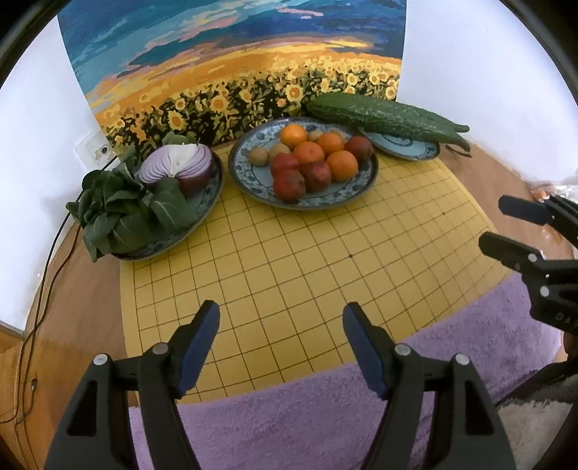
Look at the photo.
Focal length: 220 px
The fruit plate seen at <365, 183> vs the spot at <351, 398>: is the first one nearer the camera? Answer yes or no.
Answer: no
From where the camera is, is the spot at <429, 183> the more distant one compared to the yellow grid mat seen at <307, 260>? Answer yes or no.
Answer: yes
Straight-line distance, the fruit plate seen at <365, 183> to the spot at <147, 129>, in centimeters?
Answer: Around 28.5cm, point to point.
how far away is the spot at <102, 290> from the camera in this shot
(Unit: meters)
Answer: Roughly 0.194m.
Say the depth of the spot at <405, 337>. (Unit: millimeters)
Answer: About 152mm.
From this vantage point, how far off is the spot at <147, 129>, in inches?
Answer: The spot at <147, 129> sits about 9.0in away.
